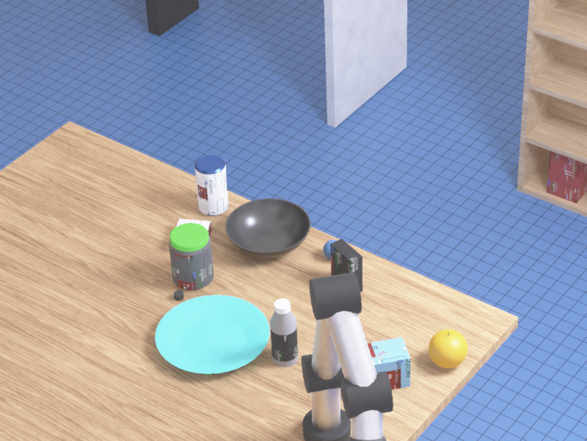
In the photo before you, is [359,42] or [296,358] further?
[359,42]

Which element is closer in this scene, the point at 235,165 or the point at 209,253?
the point at 209,253

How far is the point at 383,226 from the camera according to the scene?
489.6cm

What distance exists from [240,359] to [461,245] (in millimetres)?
1759

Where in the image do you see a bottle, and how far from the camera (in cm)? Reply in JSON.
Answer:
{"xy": [283, 334], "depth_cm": 310.9}

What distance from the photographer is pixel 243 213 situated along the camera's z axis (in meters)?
3.482

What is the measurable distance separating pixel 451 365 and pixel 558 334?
4.766ft

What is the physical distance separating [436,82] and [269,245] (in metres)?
2.163

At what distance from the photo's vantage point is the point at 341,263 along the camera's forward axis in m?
3.294

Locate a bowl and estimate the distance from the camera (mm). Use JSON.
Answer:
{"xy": [268, 227], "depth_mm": 3491}

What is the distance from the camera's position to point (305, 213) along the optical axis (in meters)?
3.451

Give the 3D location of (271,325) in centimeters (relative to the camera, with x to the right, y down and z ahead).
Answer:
(-4.3, 20.2, 311.6)

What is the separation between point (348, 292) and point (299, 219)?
857 millimetres

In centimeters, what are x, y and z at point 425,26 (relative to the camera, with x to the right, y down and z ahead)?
(46.7, -68.8, 575.3)

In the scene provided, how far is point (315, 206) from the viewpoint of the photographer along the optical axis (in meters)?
4.982

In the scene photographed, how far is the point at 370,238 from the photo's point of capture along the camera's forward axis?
485.2 cm

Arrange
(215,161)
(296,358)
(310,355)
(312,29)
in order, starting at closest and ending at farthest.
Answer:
1. (310,355)
2. (296,358)
3. (215,161)
4. (312,29)

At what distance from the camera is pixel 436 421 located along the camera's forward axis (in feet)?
13.981

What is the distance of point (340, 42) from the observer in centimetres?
512.4
